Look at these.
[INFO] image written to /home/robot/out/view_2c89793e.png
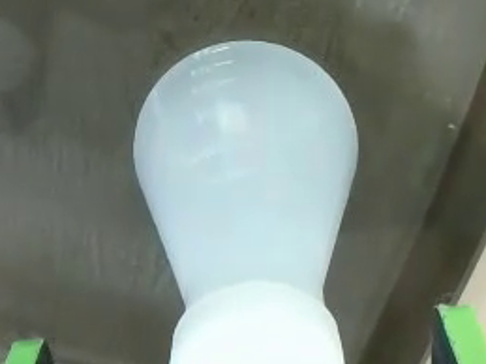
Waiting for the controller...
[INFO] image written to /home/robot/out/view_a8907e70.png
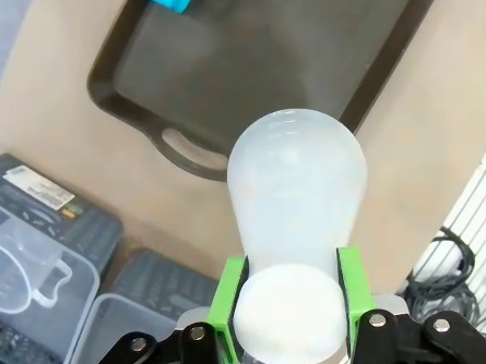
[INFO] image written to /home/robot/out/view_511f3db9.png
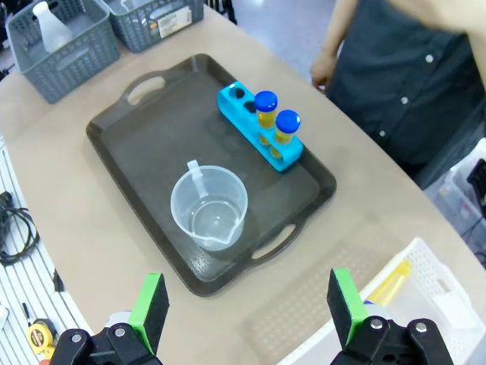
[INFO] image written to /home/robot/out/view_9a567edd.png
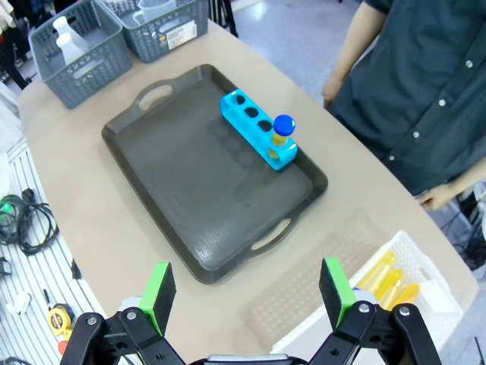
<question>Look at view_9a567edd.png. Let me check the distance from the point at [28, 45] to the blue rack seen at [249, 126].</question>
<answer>I'd say 2.818 meters.</answer>
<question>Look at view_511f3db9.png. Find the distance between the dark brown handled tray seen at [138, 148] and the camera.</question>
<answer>0.529 meters from the camera.</answer>
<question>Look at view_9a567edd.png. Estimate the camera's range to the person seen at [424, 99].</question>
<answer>About 0.449 meters from the camera.</answer>
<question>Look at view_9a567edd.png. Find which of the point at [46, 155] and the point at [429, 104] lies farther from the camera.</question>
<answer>The point at [46, 155] is further.</answer>
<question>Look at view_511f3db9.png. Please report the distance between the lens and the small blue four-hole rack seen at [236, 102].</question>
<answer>0.498 meters from the camera.</answer>
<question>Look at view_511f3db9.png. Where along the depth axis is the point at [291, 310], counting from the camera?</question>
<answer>It's roughly 0.426 meters from the lens.</answer>
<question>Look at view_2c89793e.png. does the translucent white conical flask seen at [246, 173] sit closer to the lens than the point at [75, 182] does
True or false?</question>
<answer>True</answer>
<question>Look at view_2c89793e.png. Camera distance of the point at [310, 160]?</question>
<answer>Looks like 0.199 meters.</answer>
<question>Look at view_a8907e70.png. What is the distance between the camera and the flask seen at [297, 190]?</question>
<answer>Maybe 0.171 meters.</answer>
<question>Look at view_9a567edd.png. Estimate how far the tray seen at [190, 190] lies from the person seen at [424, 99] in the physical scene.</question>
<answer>Straight line: 0.496 meters.</answer>
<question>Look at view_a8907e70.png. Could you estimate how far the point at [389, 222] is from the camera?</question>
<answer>The camera is 0.482 meters from the point at [389, 222].</answer>
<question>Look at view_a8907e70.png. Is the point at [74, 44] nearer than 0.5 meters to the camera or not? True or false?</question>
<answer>True</answer>
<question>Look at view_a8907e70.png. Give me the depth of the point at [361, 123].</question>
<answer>0.411 meters or so.</answer>
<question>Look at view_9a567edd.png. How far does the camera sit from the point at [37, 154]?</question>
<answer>0.532 meters, roughly.</answer>
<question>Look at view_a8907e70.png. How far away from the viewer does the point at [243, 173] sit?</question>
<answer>About 0.196 meters.</answer>
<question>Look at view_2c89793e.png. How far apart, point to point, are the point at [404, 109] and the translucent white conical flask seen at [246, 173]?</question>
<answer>It's about 0.105 meters.</answer>
